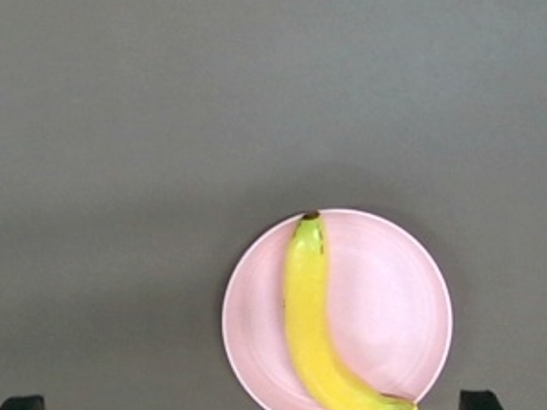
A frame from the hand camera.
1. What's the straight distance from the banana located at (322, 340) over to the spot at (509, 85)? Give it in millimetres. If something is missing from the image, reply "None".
The estimated distance from the spot at (509, 85) to the banana located at (322, 340) is 274 millimetres.
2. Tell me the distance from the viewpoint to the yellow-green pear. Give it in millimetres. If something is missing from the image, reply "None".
None
